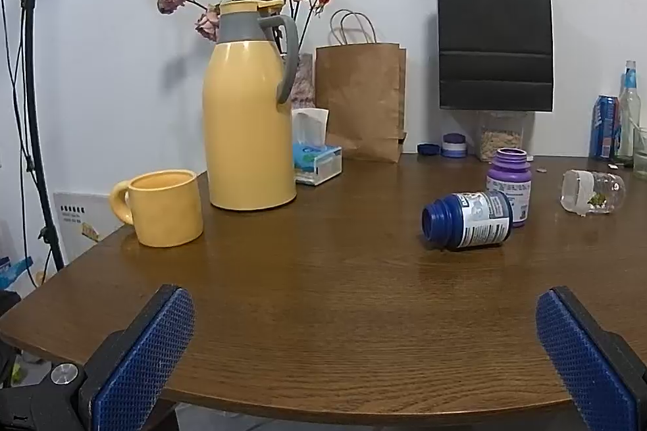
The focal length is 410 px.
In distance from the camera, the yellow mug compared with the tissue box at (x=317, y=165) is closer.
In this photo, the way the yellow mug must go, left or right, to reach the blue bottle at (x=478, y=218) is right.
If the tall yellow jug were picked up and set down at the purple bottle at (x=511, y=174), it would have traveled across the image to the right.
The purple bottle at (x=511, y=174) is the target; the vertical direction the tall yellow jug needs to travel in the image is down.
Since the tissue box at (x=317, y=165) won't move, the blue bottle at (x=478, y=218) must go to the left in the image to meet it.
